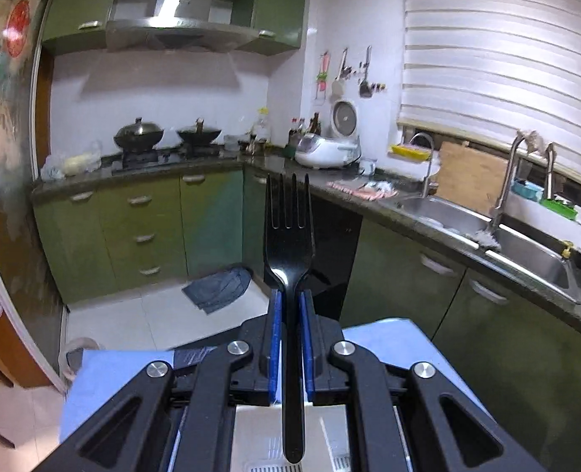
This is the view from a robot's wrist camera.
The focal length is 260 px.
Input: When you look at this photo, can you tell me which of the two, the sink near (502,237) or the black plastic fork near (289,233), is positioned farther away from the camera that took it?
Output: the sink
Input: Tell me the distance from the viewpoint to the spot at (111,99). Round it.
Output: 1.25m
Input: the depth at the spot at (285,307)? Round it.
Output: 0.11m
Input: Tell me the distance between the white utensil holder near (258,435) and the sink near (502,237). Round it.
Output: 0.99m
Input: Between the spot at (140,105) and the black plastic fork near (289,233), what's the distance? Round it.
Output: 1.86m
